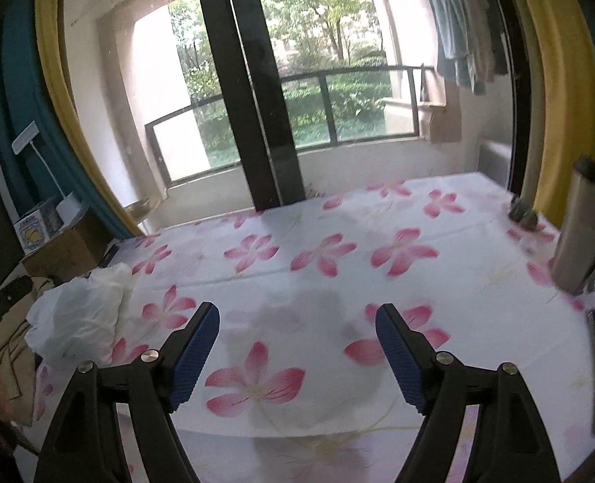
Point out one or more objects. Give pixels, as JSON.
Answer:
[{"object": "white garment", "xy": [77, 318]}, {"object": "steel flask", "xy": [585, 229]}]

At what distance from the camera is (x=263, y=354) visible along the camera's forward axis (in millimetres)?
249

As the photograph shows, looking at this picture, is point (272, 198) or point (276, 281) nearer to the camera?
point (276, 281)

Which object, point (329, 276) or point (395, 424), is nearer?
point (395, 424)

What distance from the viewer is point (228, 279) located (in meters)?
0.37

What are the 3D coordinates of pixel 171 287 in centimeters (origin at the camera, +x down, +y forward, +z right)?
(7.9, 38.3, -21.7)

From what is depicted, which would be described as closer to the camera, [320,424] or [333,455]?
[333,455]

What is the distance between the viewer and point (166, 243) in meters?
0.52

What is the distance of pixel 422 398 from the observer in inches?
2.37

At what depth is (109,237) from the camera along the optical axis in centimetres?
60.7

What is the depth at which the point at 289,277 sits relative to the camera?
34.6cm

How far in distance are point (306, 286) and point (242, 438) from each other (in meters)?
0.20

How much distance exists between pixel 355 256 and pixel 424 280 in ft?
0.35

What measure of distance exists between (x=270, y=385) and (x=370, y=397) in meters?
0.10

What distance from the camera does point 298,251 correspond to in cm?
39.4

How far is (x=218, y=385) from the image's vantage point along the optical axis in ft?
0.73

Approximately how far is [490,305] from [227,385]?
0.992 feet

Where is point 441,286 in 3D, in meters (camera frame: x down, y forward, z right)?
(0.054, 0.262, 0.175)
